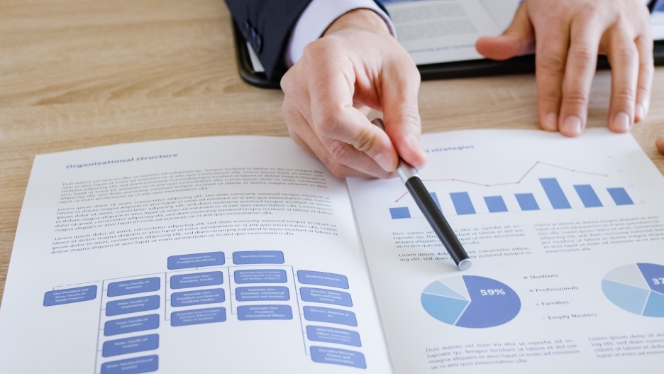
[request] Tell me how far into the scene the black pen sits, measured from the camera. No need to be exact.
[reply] About 28 inches.
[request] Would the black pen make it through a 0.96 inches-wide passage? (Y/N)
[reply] Y.
